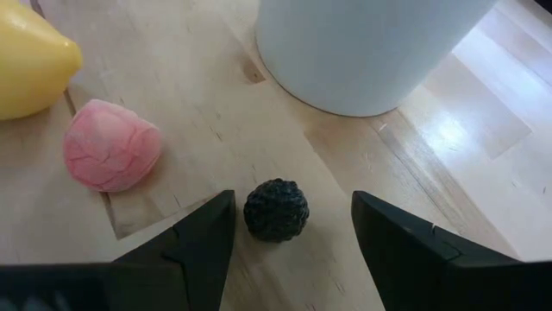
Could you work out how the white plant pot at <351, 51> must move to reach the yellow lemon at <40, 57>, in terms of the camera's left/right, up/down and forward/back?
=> 4.4 inches left, 0.3 inches down, 0.7 inches back
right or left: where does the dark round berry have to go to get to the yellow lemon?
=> left
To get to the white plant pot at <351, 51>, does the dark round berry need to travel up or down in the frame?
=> up
